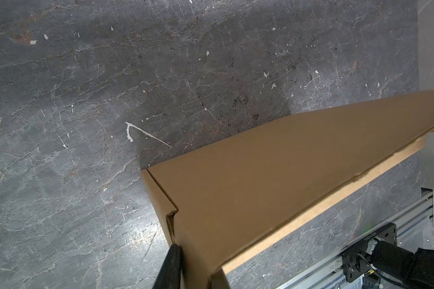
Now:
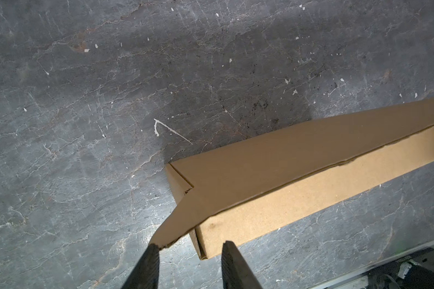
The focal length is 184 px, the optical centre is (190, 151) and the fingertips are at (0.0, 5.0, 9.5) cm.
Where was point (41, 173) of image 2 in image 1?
out of view
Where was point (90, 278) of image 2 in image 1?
out of view
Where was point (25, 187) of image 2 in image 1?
out of view
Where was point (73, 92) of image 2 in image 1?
[19, 95]
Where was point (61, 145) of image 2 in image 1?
[9, 162]
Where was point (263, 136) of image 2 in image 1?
[245, 134]
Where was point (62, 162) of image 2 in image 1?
[13, 183]
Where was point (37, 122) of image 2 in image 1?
out of view
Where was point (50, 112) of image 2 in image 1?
out of view
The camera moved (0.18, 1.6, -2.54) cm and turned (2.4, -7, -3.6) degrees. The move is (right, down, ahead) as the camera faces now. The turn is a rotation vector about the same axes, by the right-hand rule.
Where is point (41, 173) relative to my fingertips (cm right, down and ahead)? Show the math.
Same point in image 1: out of view, so can't triangulate
Estimated depth ≈ 24.6 cm
Right of the camera = (x - centre x) · depth / focal length = (41 - 190) · 24.6 / 184 = -19.9 cm
Down from the camera = (y - centre y) · depth / focal length = (173 - 151) · 24.6 / 184 = 2.9 cm
Offset = (right, down, depth) - fingertips = (-19.9, 2.9, 24.6) - (0.0, 5.0, 9.5) = (-19.9, -2.1, 15.1) cm
Between the fingers? no
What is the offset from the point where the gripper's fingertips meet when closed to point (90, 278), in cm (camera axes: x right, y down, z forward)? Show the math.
Same point in image 1: out of view, so can't triangulate
Estimated depth ≈ 26.6 cm
Right of the camera ≈ -14.5 cm
Down from the camera ≈ 17.2 cm
Offset = (right, down, depth) - fingertips = (-14.5, 17.2, 26.6) - (0.0, 5.0, 9.5) = (-14.5, 12.2, 17.1) cm
Between the fingers? no
